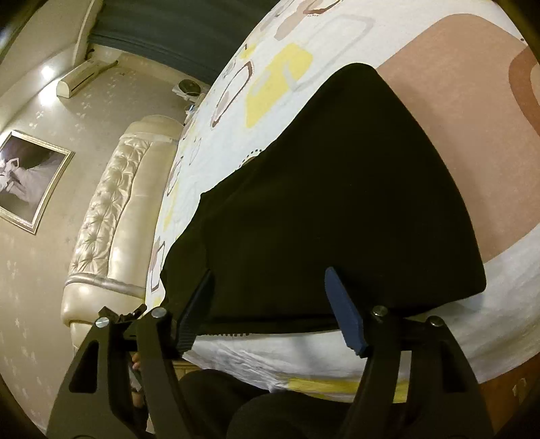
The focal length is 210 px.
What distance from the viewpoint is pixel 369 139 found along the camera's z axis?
0.111 metres

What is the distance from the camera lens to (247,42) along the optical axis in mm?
782

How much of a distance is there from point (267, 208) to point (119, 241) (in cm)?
125.8

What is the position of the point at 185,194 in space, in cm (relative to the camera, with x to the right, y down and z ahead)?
(-26.7, -7.4, 61.5)

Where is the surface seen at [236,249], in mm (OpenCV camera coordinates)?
(-31, 30, 192)

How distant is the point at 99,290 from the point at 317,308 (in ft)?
4.091

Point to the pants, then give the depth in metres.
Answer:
[338, 209], 0.124 metres

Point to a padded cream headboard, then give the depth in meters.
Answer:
(111,216), 1.077 meters

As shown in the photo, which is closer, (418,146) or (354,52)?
(418,146)

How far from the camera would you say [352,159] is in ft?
0.395

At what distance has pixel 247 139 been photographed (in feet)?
1.015

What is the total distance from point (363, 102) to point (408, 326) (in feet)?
0.443

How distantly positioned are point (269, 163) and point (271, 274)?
0.307ft

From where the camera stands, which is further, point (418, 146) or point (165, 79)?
point (165, 79)

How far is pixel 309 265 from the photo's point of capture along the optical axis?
131 millimetres

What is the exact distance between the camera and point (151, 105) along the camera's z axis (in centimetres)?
196.7

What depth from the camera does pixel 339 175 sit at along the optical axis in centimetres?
12.7

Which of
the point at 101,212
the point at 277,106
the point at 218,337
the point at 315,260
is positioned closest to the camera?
the point at 315,260

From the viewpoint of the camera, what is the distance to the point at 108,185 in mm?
1170
